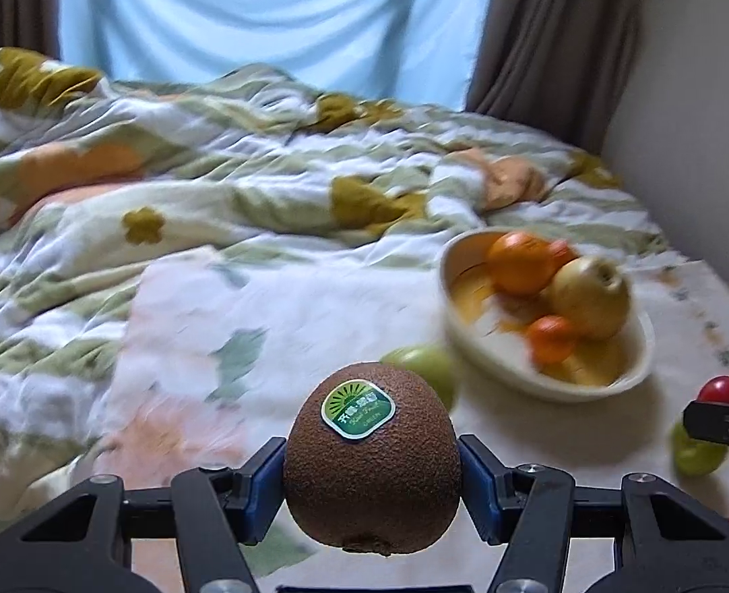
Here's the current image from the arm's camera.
1. checking depth order, the spot at (248, 66) or the spot at (416, 42) nearer the camera?
A) the spot at (416, 42) B) the spot at (248, 66)
B
2. Depth to the spot at (394, 40), please.
A) 0.7 meters B) 1.4 meters C) 3.1 meters
B
3. More than 2 meters between the camera and the spot at (246, 1)?
A) No B) Yes
A
